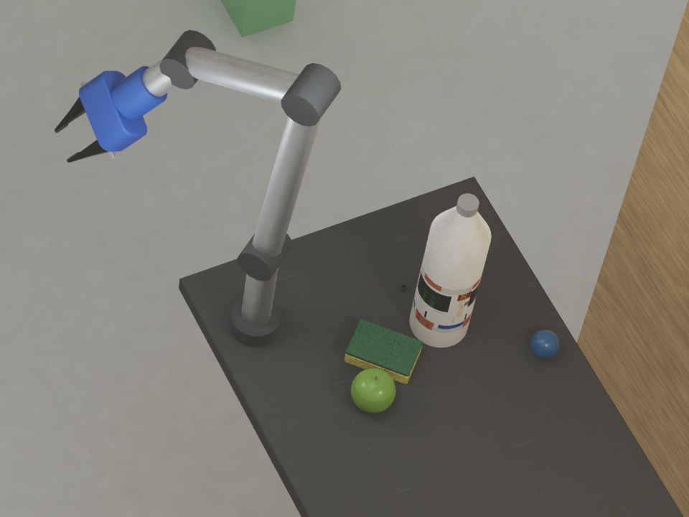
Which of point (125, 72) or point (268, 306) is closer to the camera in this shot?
point (268, 306)

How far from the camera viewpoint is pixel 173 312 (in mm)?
5091

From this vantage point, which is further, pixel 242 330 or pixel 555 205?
pixel 555 205

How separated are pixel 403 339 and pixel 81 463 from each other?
990 mm

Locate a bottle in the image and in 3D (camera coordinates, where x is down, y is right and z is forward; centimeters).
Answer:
[450, 274], at (2.3, 15.1, 398.1)

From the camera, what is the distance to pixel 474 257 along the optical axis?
12.961 feet

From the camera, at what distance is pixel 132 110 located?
3.924 meters

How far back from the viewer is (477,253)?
3950mm

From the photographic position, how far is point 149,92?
3906 millimetres

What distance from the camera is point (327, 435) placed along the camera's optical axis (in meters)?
4.032

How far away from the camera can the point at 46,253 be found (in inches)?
202.13

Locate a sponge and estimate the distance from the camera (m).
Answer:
[383,350], 4.091 m

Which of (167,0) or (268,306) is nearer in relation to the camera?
(268,306)

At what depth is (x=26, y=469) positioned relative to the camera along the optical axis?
4876 mm

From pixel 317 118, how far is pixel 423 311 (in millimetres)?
556

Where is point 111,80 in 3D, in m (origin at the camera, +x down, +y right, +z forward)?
(-0.251, -0.330, 3.954)

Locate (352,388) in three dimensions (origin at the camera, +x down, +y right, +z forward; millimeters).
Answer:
(187, 12, 4037)

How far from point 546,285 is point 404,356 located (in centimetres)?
116.5

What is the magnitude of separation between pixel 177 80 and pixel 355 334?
0.490 m
